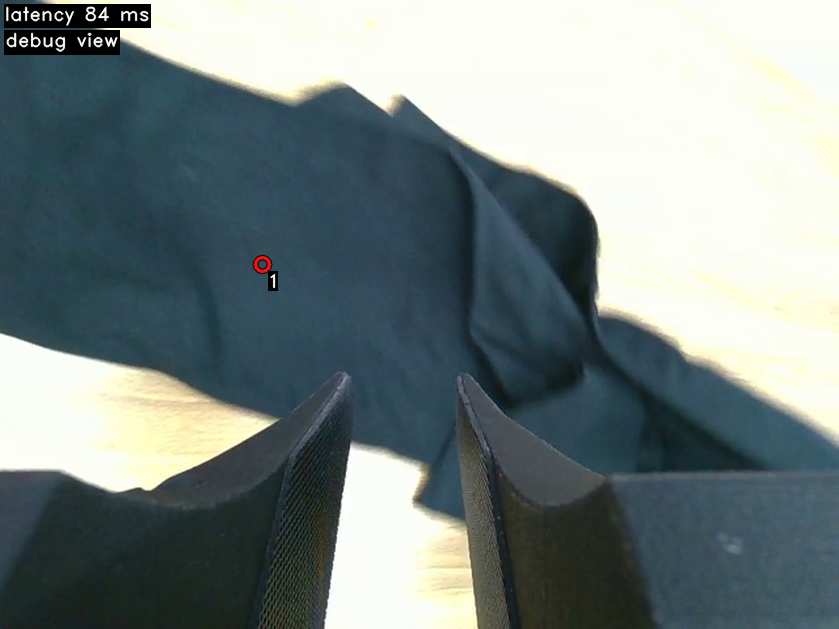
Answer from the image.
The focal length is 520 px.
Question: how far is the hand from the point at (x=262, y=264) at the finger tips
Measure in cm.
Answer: 15.9

